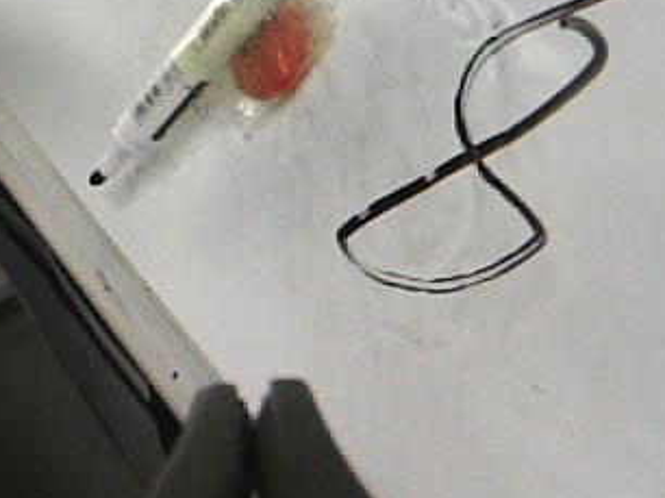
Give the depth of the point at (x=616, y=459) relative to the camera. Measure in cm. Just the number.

25.0

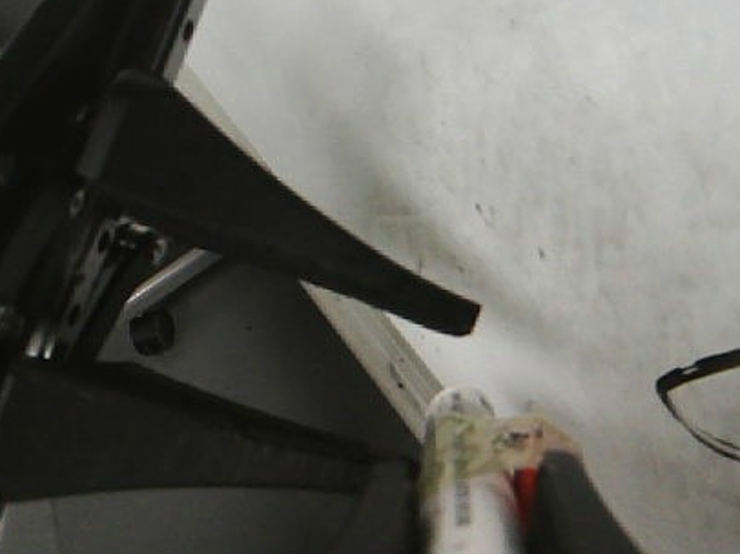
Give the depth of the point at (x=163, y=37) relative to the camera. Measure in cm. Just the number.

18.1

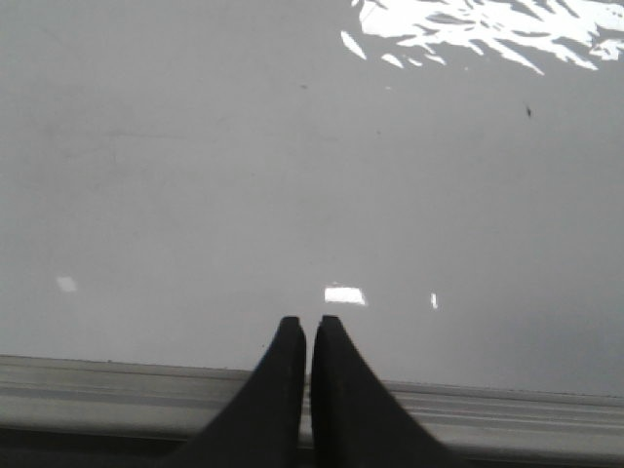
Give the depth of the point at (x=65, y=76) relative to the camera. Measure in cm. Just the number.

17.1

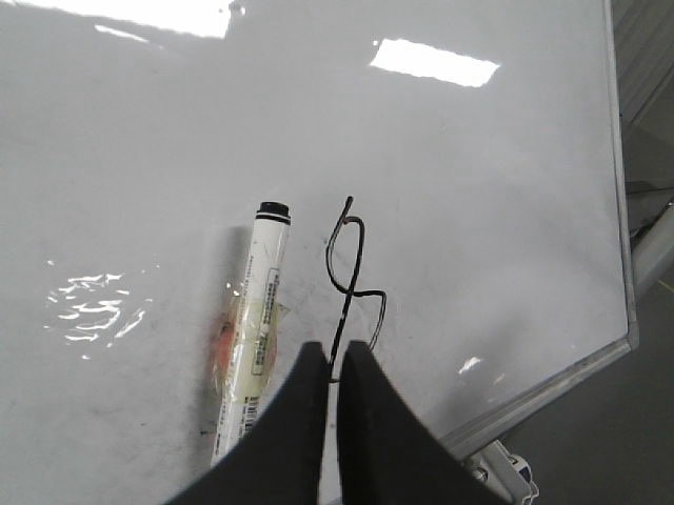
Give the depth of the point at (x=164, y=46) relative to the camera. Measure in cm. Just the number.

21.9

